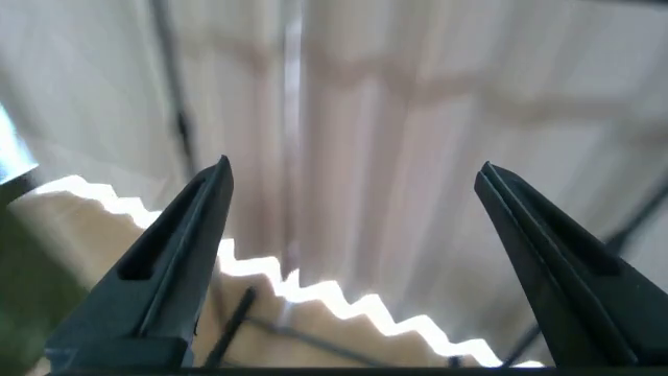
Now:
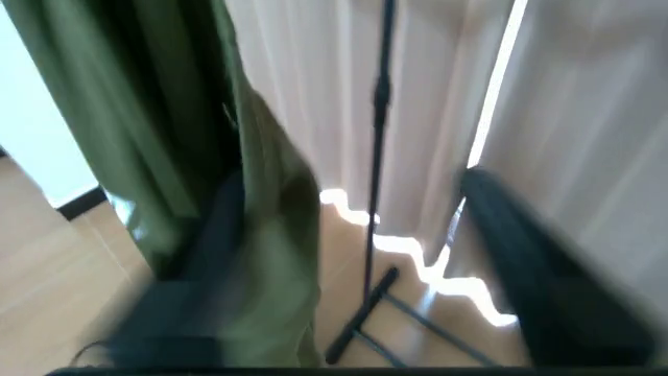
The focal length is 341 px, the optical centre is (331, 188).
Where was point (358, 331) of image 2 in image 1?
[221, 360]
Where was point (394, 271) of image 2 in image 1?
[250, 293]
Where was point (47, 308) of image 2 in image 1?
out of view
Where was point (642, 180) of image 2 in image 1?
[407, 174]
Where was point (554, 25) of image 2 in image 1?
[317, 63]
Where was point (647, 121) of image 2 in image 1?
[395, 131]
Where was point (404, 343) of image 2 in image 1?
[267, 359]
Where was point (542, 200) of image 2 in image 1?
[351, 201]
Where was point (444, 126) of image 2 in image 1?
[262, 150]
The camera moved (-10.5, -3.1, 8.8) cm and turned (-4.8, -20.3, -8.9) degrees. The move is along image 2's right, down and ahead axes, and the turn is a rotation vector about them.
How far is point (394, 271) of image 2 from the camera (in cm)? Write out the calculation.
Same point in image 1: (250, 293)
Lens distortion: small
Corrected for the turn = (250, 293) rotated by (4.8, 20.3, 8.9) degrees = (360, 256)
Disparity in x = 360 - 394 = -34 px
Pixels from centre = 360 - 331 = 29 px
Depth = (focal length * move right - pixels from centre * move ahead) / disparity = (341 * (-10.5) - 29 * 8.8) / (-34) = (-3580.5 - 255.2) / (-34) = -3835.7 / (-34) = 112.8 cm
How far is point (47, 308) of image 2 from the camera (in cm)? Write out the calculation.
Same point in image 1: out of view, so can't triangulate
Estimated depth: about 126.5 cm
